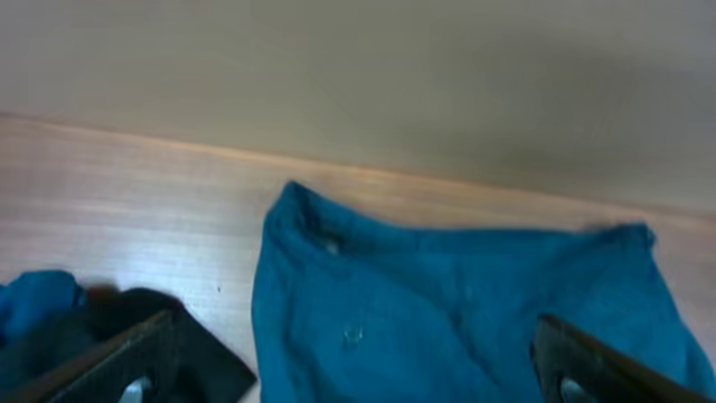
Operator: would 0.1 meters of forward travel leave the gripper short of the blue garment @ [43, 294]
Answer yes or no.
Robot: yes
Operator: If we only count the gripper's forward direction, how far is the royal-blue garment @ [396, 309] from the fingertips (metres)? A rough figure will do. Tell me briefly.
Robot: That'd be 0.18 meters.
Operator: Compared with the jaws, is the blue garment @ [43, 294] on the left or the right? Tell me briefly.
Robot: Pretty sure it's left.
Operator: Tell me the sideways distance I'd have to cover to line up with the royal-blue garment @ [396, 309]. [metres] A rough figure will do. Tell me briefly.
Robot: 0.04 meters right.
